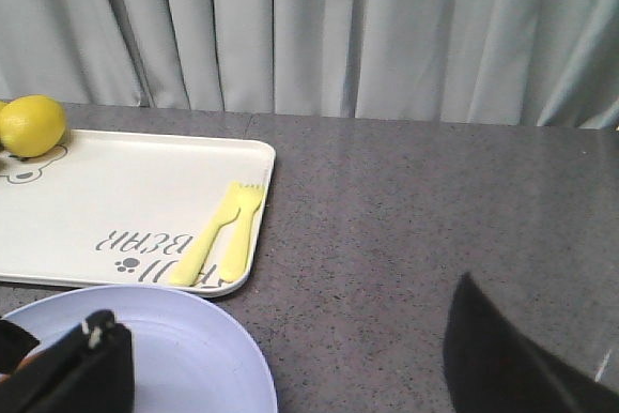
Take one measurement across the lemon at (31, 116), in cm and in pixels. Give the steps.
Actual size ≈ 6.7 cm
Edges: (31, 95), (31, 156)
Size in pixels = 156 - 95 = 61 px
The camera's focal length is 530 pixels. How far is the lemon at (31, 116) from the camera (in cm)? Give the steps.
Distance from the camera = focal length * actual size / size in pixels = 530 * 6.7 / 61 = 58.2 cm
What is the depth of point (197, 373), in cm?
35.8
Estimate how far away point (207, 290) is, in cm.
41.2
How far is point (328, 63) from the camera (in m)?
0.684
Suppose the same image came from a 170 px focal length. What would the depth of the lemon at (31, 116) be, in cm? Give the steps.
Distance from the camera = focal length * actual size / size in pixels = 170 * 6.7 / 61 = 18.7 cm
